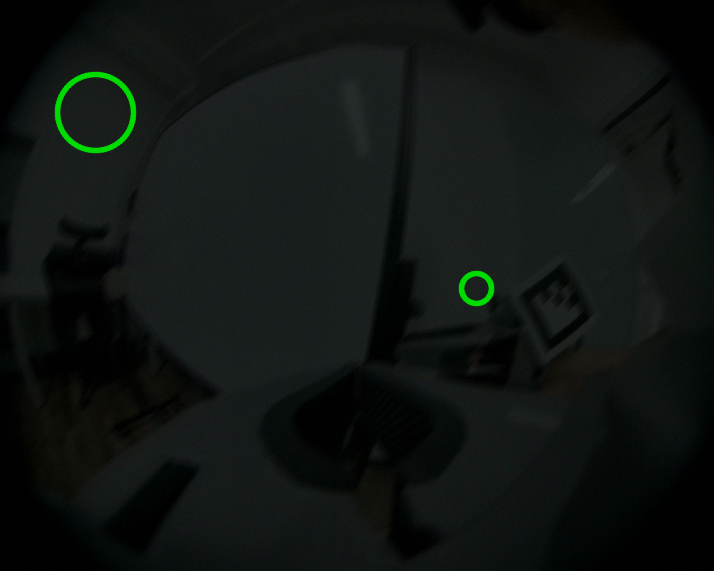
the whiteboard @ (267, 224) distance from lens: 14.3 inches.
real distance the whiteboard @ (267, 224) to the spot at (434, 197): 26.7 inches.
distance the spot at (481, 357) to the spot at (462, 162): 36.3 inches.
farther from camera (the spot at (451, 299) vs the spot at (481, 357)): The spot at (451, 299).
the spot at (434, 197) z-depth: 26.1 inches.
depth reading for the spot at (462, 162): 25.0 inches.
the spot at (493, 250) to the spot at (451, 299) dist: 12.0 inches.
